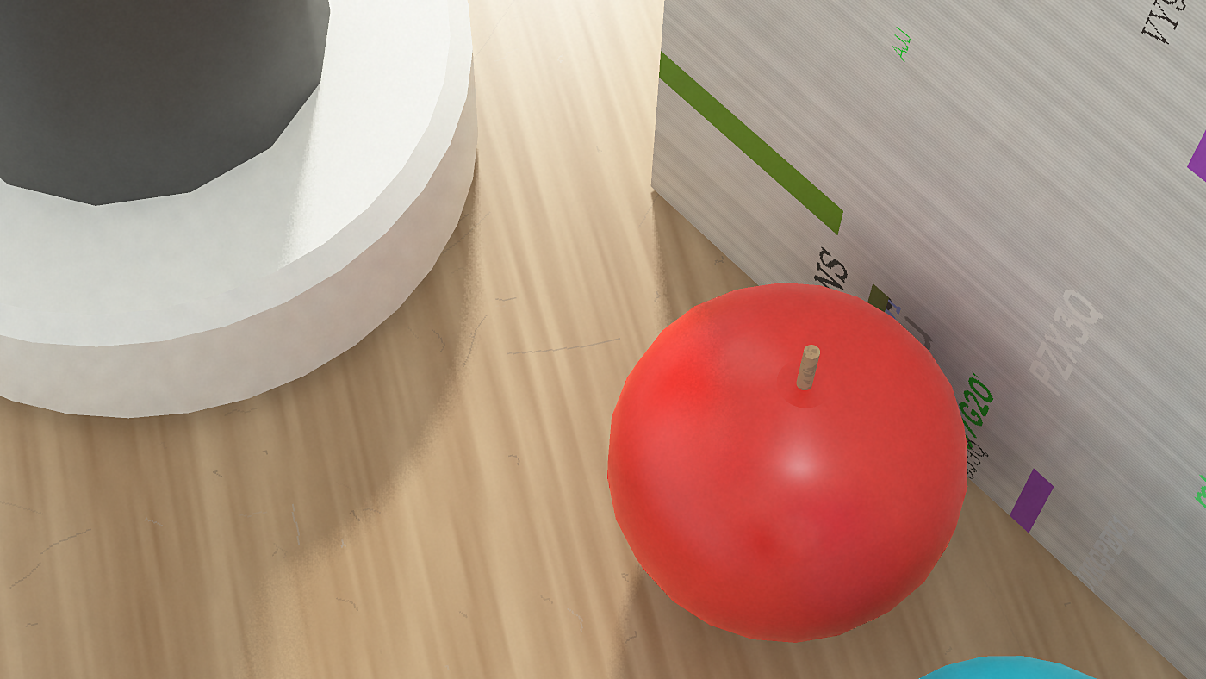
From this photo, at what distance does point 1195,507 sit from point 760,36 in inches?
4.03

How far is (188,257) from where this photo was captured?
1.068 feet

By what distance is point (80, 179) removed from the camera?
0.32 m

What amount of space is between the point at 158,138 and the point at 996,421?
152mm

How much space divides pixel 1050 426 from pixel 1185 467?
0.03m

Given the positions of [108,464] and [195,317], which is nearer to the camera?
[195,317]

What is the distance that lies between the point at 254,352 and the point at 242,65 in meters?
0.05

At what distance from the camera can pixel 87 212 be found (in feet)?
1.08

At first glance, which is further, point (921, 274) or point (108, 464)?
point (108, 464)

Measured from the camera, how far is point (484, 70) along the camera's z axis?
390 millimetres

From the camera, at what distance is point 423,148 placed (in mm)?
339

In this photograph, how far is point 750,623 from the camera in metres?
0.30

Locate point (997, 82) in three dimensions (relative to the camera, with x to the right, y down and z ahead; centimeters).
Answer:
(5.6, -3.6, 26.5)

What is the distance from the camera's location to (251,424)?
13.73 inches

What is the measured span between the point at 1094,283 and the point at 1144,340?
0.037ft

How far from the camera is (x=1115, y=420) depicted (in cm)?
29.5

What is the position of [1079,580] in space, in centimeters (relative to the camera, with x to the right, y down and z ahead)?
(8.6, 4.3, 33.7)

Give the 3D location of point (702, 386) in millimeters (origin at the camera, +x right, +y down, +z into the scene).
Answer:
(16, 7, 295)

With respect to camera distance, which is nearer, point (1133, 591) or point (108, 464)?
point (1133, 591)

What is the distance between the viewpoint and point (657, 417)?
0.978ft

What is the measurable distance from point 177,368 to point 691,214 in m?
0.10
